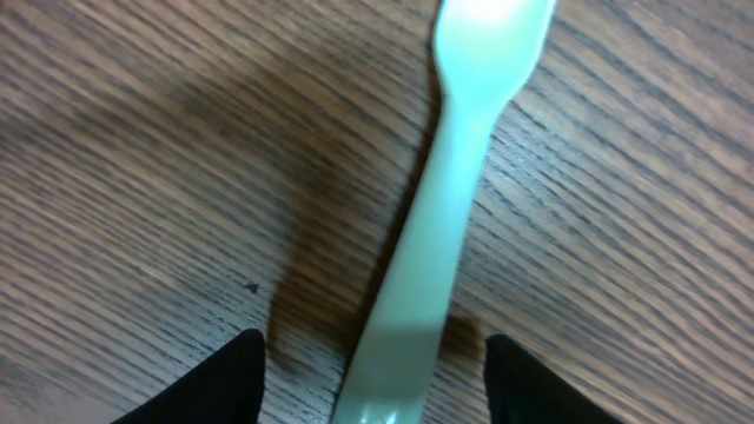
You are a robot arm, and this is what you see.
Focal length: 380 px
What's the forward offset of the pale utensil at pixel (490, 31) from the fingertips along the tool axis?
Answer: 1.2 inches
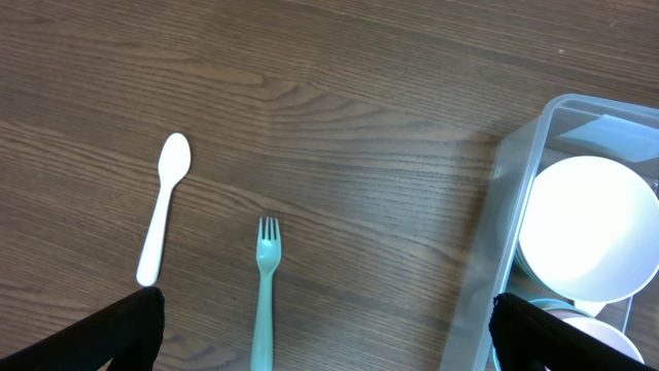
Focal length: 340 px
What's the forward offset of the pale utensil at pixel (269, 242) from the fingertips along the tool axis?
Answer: 8.2 inches
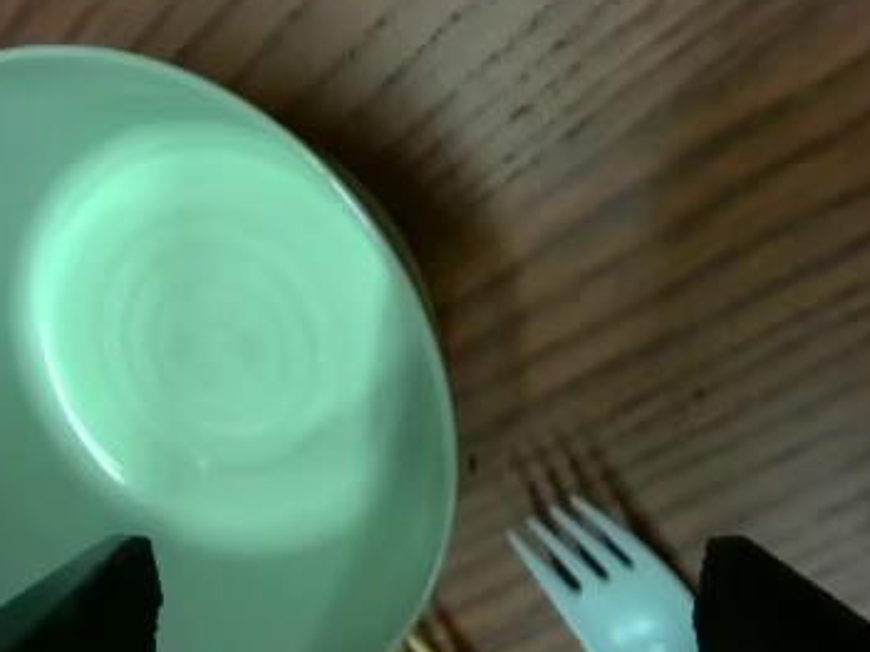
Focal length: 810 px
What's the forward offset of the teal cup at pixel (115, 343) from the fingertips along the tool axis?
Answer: 3.3 inches
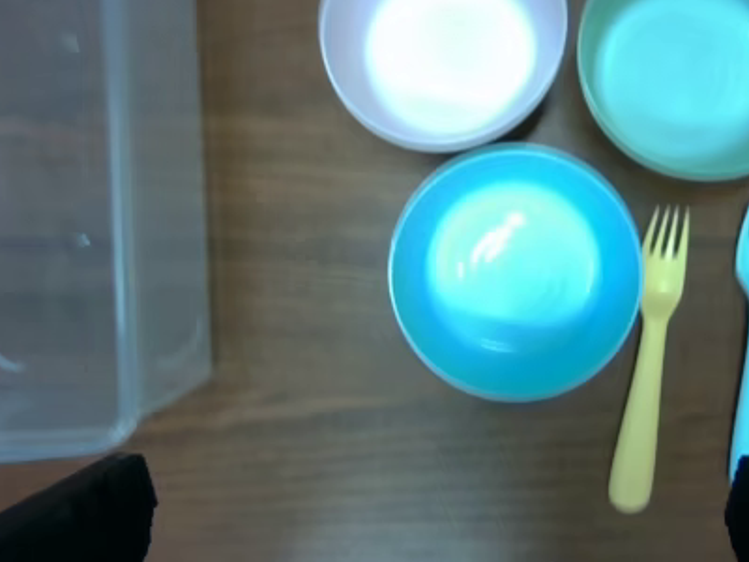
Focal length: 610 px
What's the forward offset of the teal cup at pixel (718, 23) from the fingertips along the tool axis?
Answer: 10.7 inches
